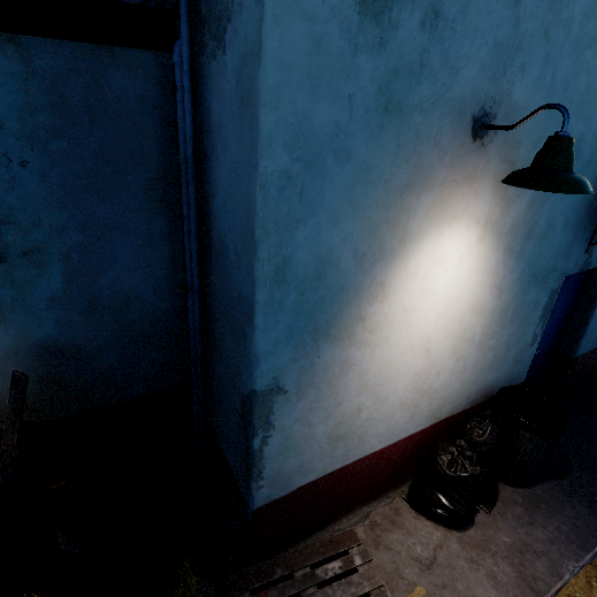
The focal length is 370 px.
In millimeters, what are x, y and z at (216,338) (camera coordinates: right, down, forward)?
(-663, 319, 2967)

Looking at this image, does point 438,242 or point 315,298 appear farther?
point 438,242

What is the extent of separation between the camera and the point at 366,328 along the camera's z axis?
2.74m

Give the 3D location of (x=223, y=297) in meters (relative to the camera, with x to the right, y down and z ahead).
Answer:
(-0.54, -0.01, 2.63)

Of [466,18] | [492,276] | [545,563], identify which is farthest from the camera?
[545,563]

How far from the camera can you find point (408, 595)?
10.8ft

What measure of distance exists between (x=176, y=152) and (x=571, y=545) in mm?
5151

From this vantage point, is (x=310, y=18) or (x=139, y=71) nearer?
(x=310, y=18)

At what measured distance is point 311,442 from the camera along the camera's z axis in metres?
2.99

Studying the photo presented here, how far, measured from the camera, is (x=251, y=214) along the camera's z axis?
1960 millimetres

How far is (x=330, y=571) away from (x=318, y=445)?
3.66ft

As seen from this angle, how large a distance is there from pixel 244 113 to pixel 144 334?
2521 millimetres

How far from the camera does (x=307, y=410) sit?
279cm

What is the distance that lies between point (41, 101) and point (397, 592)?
4.72m

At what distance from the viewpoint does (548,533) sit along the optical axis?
12.7 ft

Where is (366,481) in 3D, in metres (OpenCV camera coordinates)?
(0.65, 1.76, 3.73)

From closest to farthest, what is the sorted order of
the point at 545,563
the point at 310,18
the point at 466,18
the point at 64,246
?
1. the point at 310,18
2. the point at 466,18
3. the point at 64,246
4. the point at 545,563

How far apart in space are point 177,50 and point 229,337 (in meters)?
1.95

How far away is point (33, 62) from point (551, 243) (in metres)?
4.51

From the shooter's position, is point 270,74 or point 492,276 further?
point 492,276

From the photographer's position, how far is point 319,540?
11.8 ft

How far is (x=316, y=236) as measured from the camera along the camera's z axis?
84.5 inches

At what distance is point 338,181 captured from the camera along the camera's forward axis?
80.9 inches
